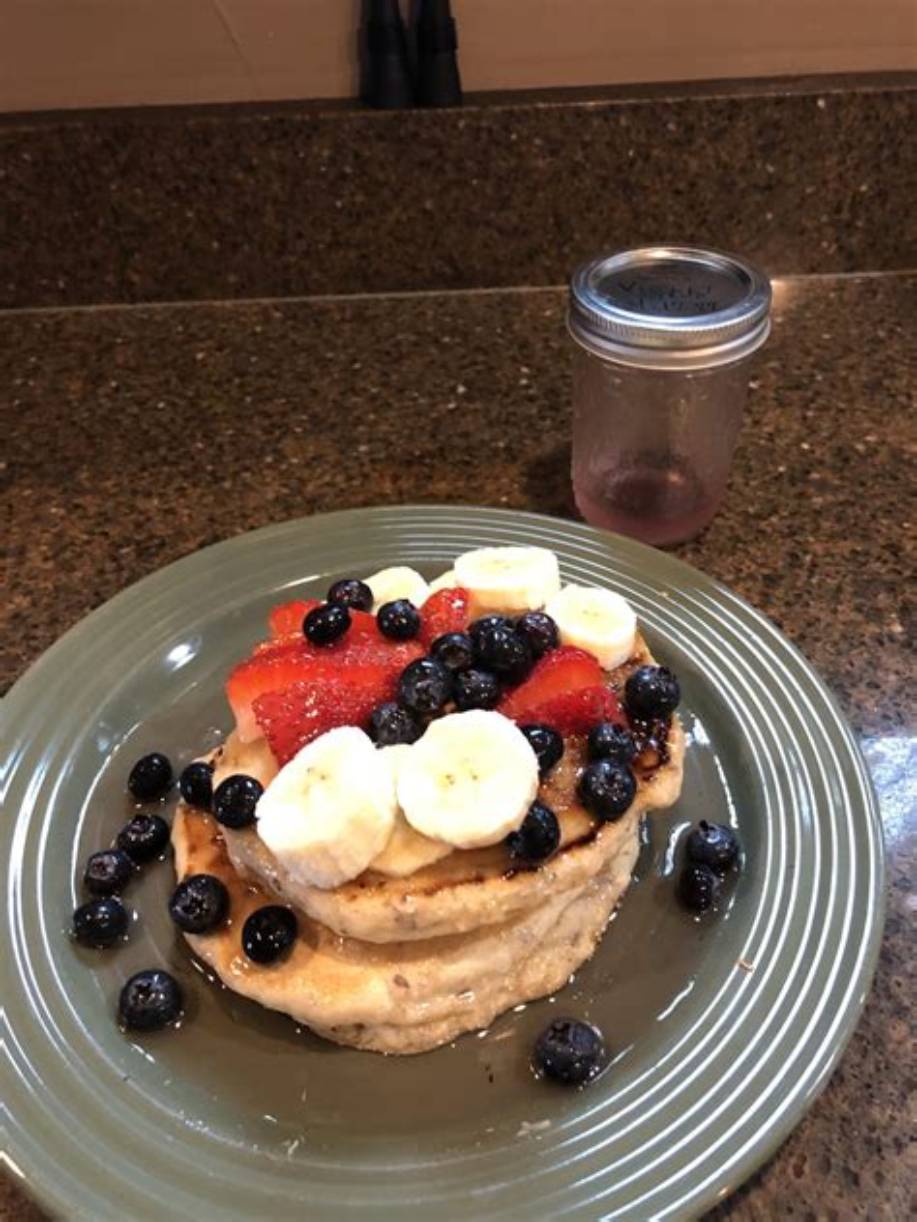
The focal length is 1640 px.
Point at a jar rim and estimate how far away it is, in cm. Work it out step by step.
Location: (670, 306)
Endpoints: (569, 304), (769, 308)
Size in pixels = √((769 - 569)² + (308 - 304)²) = 200 px
True size ≈ 6.5 cm
Distance from the camera = focal length · true size / size in pixels = 1640 · 6.5 / 200 = 53.3 cm
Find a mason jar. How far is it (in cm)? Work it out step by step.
Location: (660, 385)
Endpoints: (637, 536), (680, 250)
Size in pixels = √((680 - 637)² + (536 - 250)²) = 289 px
True size ≈ 10.0 cm
Distance from the camera = focal length · true size / size in pixels = 1640 · 10.0 / 289 = 56.7 cm
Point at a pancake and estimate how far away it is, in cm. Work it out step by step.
Location: (428, 913)
Endpoints: (204, 960), (676, 797)
Size in pixels = √((676 - 204)² + (960 - 797)²) = 499 px
True size ≈ 13.5 cm
Distance from the camera = focal length · true size / size in pixels = 1640 · 13.5 / 499 = 44.4 cm
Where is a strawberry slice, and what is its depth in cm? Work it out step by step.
Location: (316, 666)
Endpoints: (227, 693), (414, 640)
Size in pixels = √((414 - 227)² + (693 - 640)²) = 194 px
True size ≈ 5.6 cm
Distance from the camera = focal length · true size / size in pixels = 1640 · 5.6 / 194 = 47.3 cm
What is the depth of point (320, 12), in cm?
65.0
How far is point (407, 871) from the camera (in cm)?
43.5
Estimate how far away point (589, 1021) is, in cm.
44.2
